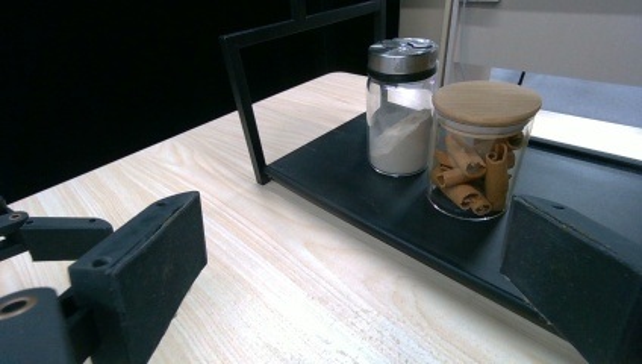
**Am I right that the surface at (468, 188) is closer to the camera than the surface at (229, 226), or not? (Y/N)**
Y.

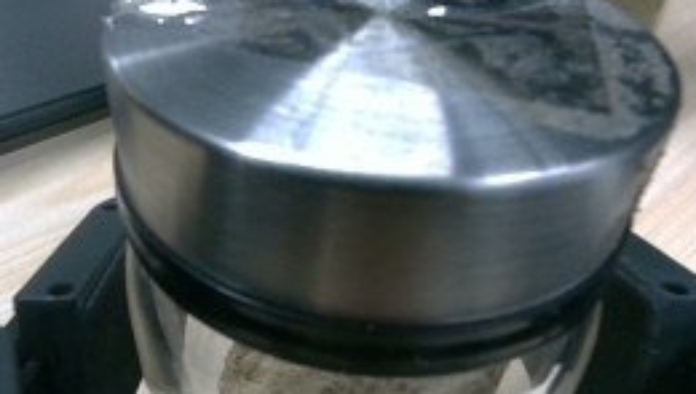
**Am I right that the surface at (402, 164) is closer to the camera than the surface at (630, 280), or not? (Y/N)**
Y.

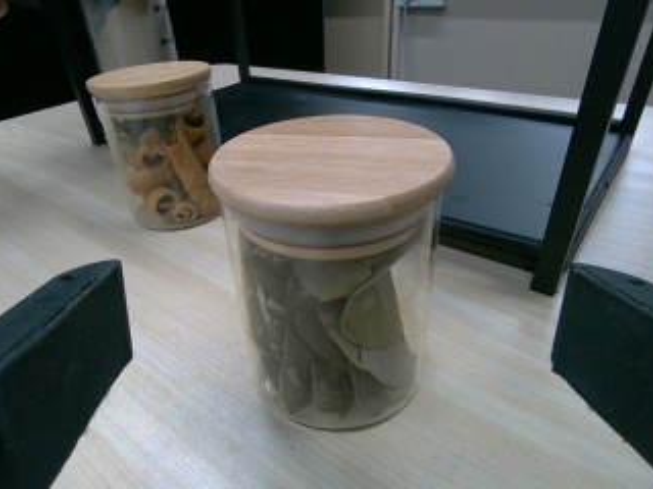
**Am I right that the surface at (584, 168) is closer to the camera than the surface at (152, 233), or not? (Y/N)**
Y.

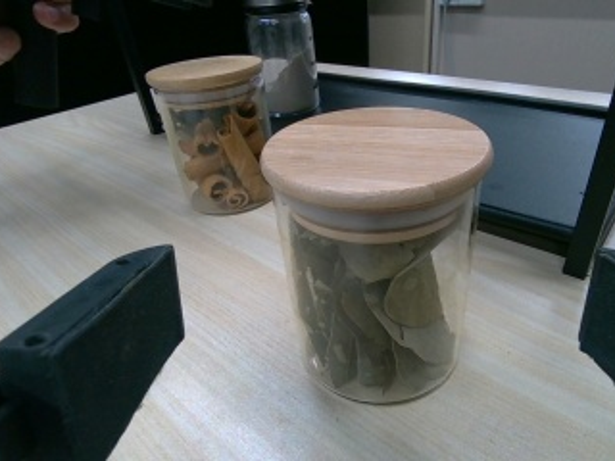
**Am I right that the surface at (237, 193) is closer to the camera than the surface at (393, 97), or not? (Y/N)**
Y.

